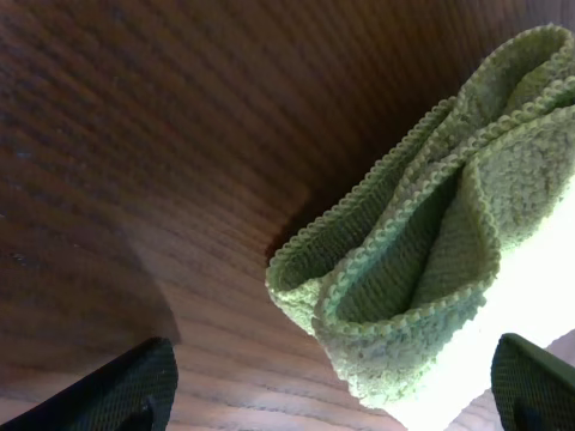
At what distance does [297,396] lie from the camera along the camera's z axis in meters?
0.152

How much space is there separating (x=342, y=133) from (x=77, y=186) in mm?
60

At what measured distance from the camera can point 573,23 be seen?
12.8 centimetres

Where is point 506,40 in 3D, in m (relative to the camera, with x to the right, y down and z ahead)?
(0.068, -0.055, 0.115)

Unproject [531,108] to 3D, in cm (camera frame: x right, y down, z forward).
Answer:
(5.1, -2.3, 7.7)

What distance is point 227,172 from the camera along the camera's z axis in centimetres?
8.8

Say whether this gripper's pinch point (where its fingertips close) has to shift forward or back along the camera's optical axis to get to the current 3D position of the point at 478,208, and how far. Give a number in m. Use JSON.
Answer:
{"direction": "back", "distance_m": 0.019}

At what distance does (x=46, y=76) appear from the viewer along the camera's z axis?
2.53 inches

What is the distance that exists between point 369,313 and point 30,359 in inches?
2.85

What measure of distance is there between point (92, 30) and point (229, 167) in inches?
1.38

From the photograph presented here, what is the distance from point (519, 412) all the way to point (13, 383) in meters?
0.105

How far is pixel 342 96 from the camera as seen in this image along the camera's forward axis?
0.309 feet

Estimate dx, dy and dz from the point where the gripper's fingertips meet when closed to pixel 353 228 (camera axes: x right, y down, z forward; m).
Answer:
(0.010, -0.030, 0.014)

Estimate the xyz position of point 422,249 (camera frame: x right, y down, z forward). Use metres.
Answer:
(0.031, 0.008, 0.087)

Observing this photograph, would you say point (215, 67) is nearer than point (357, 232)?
Yes

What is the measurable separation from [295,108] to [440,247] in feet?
0.151

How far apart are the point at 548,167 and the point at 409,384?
6.1 centimetres

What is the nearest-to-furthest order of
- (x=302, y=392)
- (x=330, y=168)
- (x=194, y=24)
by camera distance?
(x=194, y=24) < (x=330, y=168) < (x=302, y=392)

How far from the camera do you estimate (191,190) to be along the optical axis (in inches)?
3.40

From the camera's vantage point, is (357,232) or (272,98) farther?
(357,232)

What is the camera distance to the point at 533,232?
0.088 m

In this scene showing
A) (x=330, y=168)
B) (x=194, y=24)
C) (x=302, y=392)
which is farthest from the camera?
(x=302, y=392)

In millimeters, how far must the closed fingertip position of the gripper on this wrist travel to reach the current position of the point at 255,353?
37

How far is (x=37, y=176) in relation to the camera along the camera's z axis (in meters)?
0.070

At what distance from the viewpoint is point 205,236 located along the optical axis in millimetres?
94

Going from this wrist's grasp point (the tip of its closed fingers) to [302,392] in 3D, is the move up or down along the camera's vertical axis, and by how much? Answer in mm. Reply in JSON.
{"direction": "down", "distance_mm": 35}
